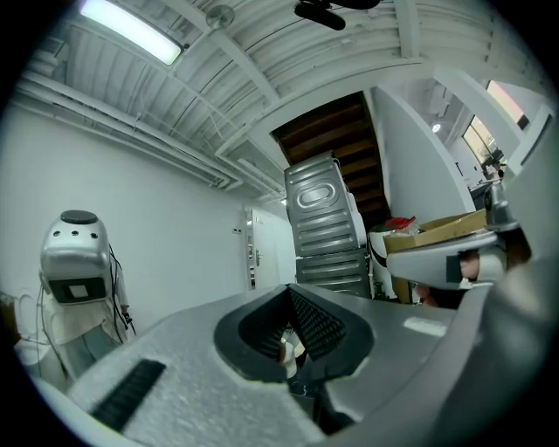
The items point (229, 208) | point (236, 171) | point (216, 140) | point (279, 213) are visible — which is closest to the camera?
point (216, 140)

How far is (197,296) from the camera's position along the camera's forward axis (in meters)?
1.44

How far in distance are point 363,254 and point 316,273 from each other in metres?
0.35

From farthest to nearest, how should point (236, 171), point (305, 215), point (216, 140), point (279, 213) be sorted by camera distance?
point (279, 213)
point (236, 171)
point (216, 140)
point (305, 215)

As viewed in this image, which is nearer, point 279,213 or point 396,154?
point 396,154

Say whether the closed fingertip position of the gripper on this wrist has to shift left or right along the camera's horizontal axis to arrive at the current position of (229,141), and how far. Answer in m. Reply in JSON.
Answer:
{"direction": "left", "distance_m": 0.663}

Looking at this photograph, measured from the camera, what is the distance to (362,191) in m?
1.98

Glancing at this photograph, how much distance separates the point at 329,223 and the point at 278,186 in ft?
6.12

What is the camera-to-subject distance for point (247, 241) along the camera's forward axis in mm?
2500

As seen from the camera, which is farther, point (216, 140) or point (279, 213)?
point (279, 213)

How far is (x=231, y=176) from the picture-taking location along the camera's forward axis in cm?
194.1

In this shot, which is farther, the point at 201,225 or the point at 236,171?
the point at 236,171

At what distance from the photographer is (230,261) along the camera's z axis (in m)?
2.06

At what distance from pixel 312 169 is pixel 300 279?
35.66 inches

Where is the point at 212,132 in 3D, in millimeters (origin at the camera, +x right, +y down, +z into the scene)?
(-974, -1234, 1496)

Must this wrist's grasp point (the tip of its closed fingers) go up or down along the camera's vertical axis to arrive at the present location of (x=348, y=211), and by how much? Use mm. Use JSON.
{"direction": "up", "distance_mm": 122}

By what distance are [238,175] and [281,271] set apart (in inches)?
91.73

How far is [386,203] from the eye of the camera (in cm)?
215.5

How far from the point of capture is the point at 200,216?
179.4 cm

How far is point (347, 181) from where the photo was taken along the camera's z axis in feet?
6.32

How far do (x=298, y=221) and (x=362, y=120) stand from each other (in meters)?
1.60

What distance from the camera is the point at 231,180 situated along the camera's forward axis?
7.057 ft

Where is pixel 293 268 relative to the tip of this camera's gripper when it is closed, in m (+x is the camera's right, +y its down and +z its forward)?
(0.294, 1.270, 3.457)

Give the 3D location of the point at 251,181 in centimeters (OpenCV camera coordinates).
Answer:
(-59.8, -75.3, 237.3)

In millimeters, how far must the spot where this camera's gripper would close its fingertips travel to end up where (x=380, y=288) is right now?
577

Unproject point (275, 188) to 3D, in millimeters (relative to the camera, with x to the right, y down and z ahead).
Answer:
(-157, -693, 2698)

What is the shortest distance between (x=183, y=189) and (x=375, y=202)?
3.08m
